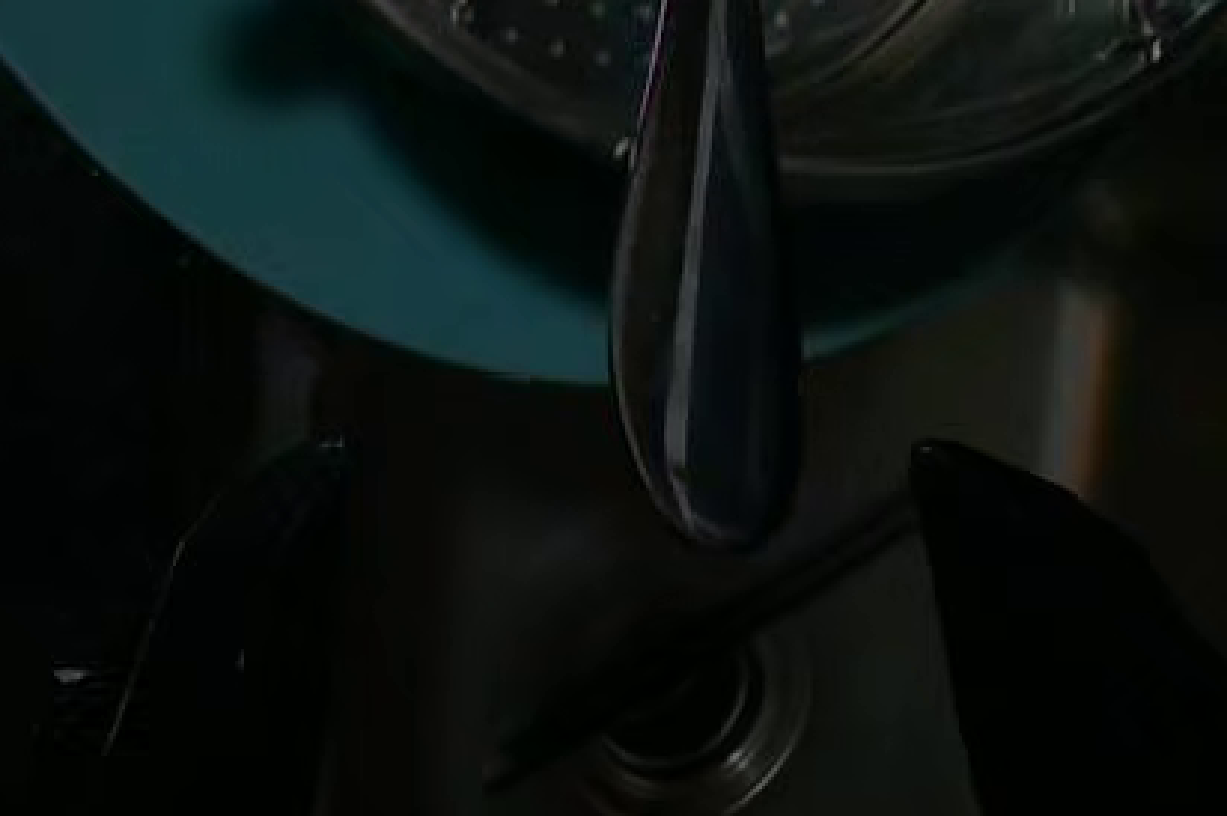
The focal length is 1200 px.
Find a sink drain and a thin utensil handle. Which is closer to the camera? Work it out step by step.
Sink drain: pixel (704, 746), depth: about 43.2 cm
Thin utensil handle: pixel (704, 343), depth: about 10.9 cm
Comparison: 10.9 < 43.2
Closer to the camera: thin utensil handle
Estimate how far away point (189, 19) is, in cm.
15.4
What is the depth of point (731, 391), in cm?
10.8
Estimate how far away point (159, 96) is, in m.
0.153
